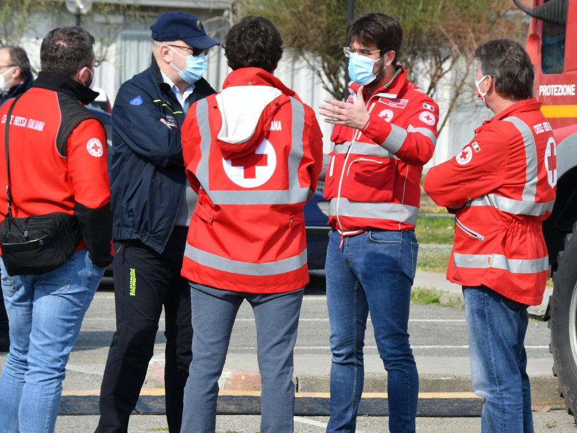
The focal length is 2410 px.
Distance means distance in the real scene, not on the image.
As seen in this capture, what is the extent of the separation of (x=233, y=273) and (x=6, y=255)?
93 cm

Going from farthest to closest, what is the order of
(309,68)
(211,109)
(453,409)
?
(309,68)
(453,409)
(211,109)

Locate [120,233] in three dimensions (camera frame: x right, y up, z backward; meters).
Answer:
(-0.74, -0.07, -10.55)

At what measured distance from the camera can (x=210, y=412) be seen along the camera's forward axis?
9.40m

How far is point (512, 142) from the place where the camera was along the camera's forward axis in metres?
9.33

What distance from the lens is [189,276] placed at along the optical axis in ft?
30.9

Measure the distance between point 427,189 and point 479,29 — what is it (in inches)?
1347

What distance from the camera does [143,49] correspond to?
54352 mm

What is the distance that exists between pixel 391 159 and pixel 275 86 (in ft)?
3.75

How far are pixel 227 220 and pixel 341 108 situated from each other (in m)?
0.72

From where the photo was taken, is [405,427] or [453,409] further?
[453,409]

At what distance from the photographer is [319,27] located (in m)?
44.1

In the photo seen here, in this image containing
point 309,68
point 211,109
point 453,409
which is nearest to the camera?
point 211,109

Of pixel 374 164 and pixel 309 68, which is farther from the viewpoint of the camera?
pixel 309 68

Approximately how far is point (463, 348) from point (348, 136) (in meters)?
7.99

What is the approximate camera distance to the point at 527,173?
9.40m

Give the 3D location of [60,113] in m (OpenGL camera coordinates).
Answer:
(-0.90, 0.41, -9.51)

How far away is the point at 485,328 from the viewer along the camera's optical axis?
954 centimetres

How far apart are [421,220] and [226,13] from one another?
459 inches

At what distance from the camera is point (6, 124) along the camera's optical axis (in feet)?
31.7

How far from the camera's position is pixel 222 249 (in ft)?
30.3

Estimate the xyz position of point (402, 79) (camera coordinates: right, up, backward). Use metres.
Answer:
(0.50, 0.60, -10.65)
